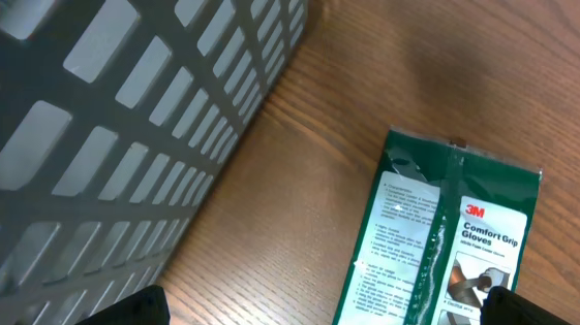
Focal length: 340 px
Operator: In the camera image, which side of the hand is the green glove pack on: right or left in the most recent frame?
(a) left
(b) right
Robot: b
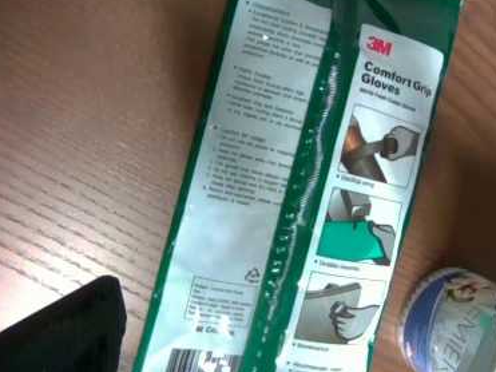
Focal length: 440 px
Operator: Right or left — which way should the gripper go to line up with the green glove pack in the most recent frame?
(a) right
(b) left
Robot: a
